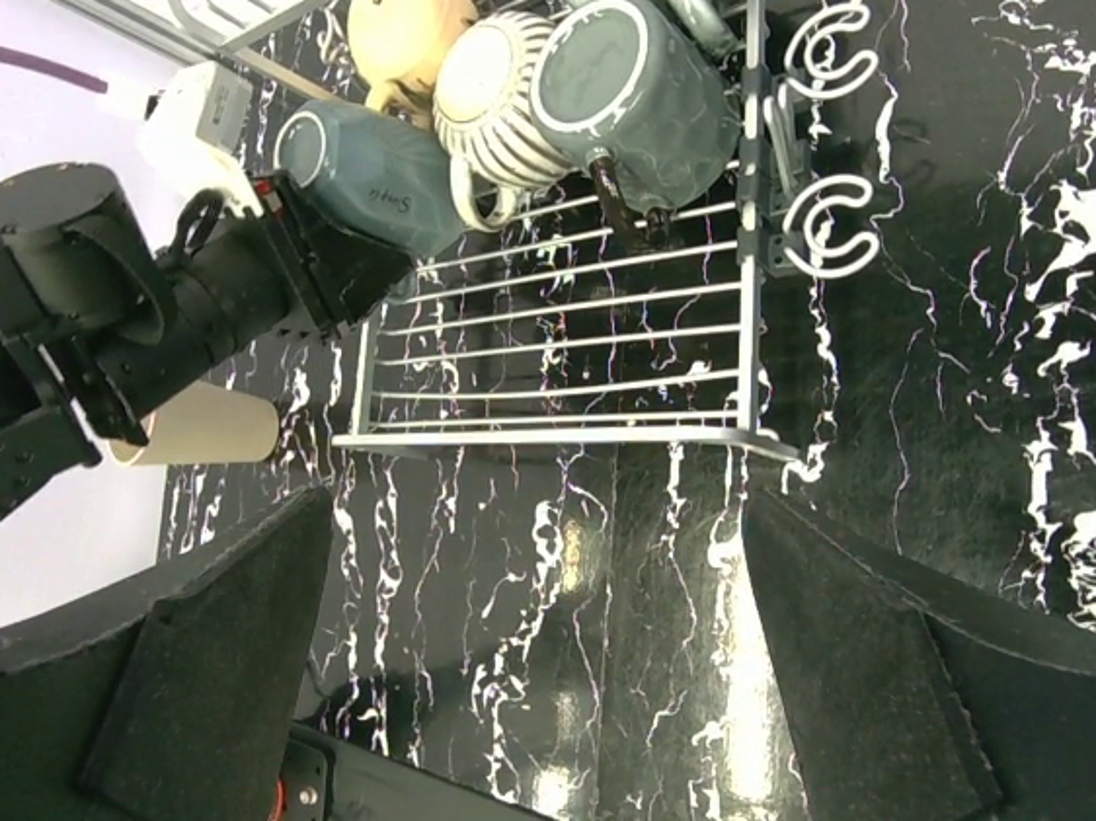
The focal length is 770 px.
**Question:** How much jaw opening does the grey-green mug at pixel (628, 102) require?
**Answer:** Around 11.7 centimeters, I'd say.

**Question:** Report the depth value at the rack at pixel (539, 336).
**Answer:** Looks like 55.0 centimeters.

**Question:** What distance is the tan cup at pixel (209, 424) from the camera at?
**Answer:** Maybe 66.3 centimeters.

